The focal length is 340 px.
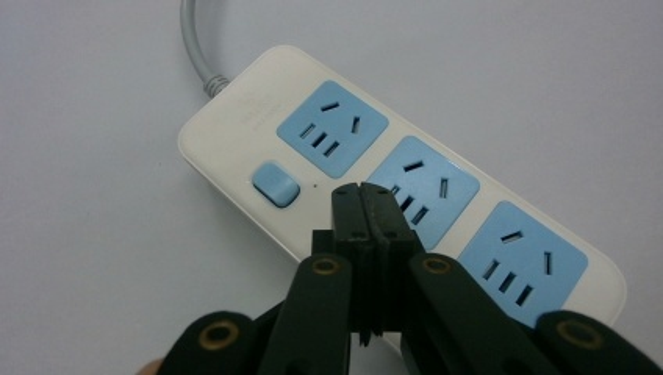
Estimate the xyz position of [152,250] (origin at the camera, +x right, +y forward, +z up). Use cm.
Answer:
(-8.1, 15.4, -2.9)

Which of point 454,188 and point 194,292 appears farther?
point 194,292

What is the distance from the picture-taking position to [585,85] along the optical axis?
0.566 ft

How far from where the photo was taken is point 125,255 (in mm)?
154

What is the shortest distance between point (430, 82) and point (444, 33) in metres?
0.035

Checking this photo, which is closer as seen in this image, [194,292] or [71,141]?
[194,292]

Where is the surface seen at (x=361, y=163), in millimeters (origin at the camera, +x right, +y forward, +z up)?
(12, 131, 9)

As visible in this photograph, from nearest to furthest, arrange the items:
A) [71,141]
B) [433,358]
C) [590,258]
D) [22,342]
[433,358], [590,258], [22,342], [71,141]

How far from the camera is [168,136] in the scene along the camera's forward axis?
0.574 ft

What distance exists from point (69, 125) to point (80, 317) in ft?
0.334

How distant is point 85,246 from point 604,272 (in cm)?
21.0

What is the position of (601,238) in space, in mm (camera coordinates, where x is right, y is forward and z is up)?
(117, 144, -22)

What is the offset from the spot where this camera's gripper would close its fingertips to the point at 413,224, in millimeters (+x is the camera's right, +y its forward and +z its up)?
(19, 8, -7)

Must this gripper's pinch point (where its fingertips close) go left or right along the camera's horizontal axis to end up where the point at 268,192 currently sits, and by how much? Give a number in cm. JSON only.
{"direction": "left", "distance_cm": 3.4}

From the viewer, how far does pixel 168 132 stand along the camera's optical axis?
17.6 centimetres

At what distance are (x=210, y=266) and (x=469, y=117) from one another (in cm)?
14.3

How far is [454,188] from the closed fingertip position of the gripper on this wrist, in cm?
3.8

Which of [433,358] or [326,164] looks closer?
[433,358]

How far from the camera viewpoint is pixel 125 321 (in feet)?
0.470

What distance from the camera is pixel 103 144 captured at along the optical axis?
0.575ft

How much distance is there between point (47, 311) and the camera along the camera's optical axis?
146 mm

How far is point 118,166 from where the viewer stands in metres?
0.170

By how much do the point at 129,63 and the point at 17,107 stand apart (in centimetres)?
6.4

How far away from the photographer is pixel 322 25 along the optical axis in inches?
7.71

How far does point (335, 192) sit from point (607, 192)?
13.6 cm

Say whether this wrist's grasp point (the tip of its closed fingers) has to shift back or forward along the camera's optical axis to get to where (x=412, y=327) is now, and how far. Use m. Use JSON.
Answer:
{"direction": "back", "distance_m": 0.040}

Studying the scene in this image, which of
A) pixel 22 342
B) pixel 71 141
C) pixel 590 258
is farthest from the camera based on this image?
pixel 71 141
